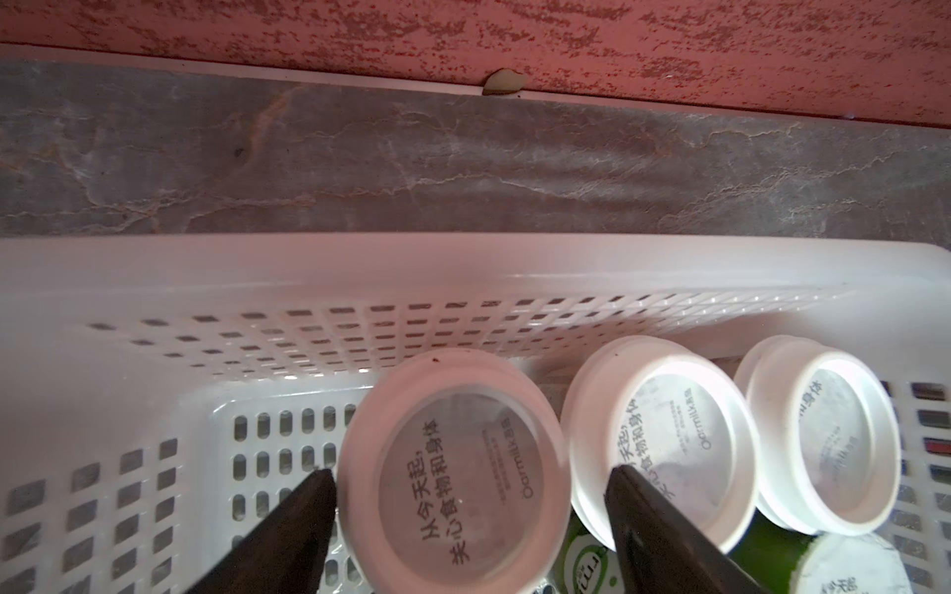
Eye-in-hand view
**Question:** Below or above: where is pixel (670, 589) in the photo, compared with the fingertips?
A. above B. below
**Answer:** B.

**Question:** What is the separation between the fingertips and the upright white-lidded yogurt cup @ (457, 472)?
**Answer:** 5 mm

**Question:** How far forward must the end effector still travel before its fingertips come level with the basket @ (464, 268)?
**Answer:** 13 mm

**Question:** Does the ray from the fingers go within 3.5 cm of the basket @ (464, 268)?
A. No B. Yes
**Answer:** A.

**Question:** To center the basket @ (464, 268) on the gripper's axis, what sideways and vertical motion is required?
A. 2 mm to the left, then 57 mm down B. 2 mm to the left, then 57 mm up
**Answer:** B.

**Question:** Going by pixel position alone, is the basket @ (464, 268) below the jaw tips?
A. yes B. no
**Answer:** B.

